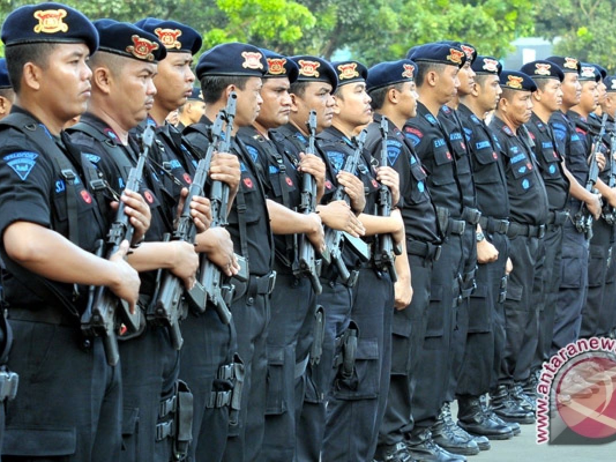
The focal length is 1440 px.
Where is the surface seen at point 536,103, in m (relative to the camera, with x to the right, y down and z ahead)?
(1.78, -0.99, 11.21)

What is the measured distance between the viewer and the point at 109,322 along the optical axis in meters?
4.50

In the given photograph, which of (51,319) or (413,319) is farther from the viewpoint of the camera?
(413,319)

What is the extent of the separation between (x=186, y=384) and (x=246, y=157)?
1130 mm

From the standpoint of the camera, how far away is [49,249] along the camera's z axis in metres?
4.33

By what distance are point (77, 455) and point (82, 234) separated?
0.70m

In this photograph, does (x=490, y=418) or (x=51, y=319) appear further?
(x=490, y=418)

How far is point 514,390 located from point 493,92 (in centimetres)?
216

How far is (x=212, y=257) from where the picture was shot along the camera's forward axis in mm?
5491

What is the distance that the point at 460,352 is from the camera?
9.03 m

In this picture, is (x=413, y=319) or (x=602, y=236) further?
(x=602, y=236)

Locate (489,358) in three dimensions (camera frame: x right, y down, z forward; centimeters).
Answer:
(119, 83, 940)

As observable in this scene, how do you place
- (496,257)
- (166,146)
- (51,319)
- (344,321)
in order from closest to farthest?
(51,319) → (166,146) → (344,321) → (496,257)

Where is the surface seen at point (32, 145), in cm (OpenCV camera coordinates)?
(-86, -27, 452)

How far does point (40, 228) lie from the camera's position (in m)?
4.35

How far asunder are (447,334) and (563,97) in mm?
3985

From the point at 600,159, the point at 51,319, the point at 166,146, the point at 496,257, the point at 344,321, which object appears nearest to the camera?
the point at 51,319

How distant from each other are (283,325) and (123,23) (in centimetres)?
187

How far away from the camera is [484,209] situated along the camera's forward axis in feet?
31.2

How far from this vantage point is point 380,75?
828 centimetres

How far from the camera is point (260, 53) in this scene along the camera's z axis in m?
6.43

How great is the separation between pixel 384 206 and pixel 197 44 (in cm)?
198

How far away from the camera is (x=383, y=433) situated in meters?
8.15
